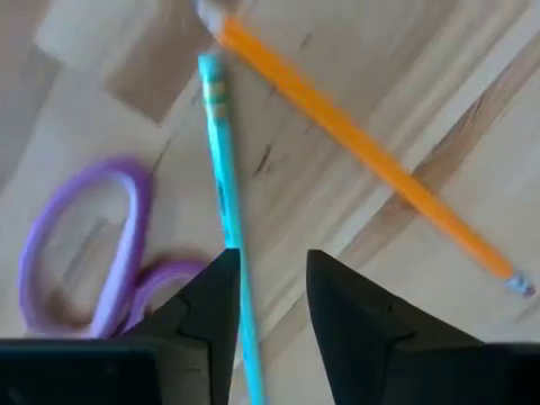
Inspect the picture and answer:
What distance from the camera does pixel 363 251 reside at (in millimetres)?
155

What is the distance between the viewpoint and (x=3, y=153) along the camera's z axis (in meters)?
0.112

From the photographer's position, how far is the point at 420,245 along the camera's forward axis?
0.523 ft

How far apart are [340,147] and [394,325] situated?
0.268 feet

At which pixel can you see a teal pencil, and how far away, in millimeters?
(224, 208), 133 millimeters

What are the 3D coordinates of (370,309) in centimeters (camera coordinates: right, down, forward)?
(1.9, 2.0, 7.0)

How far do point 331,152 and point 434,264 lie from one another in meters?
0.075

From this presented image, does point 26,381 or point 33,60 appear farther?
point 33,60

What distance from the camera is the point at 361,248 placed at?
15.4 centimetres

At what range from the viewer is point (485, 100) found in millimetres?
140

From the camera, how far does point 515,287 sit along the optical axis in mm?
180

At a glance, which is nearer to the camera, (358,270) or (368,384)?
(368,384)

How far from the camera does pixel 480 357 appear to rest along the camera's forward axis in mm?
41

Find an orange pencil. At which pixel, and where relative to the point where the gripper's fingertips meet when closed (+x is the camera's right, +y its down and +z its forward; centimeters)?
[361, 143], offset (3.0, -4.2, 2.5)

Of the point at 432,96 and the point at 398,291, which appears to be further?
the point at 398,291

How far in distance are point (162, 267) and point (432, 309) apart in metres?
0.126

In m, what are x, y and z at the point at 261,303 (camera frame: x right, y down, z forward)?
(-0.004, 0.043, 0.154)

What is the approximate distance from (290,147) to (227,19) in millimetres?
46

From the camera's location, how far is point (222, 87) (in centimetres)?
11.8
